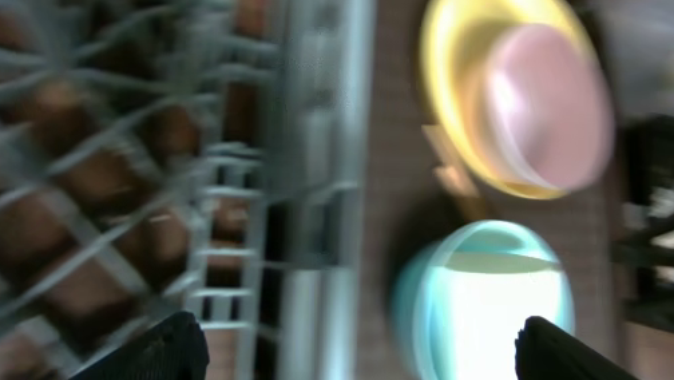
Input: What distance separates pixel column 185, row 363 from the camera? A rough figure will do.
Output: 0.09 m
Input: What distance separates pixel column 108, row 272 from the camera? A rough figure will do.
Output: 0.21 m
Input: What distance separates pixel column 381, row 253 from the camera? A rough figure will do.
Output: 0.28 m
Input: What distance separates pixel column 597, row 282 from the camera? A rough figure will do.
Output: 0.37 m
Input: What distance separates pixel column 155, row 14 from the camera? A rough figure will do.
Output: 0.22 m
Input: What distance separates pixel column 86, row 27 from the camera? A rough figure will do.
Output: 0.21 m
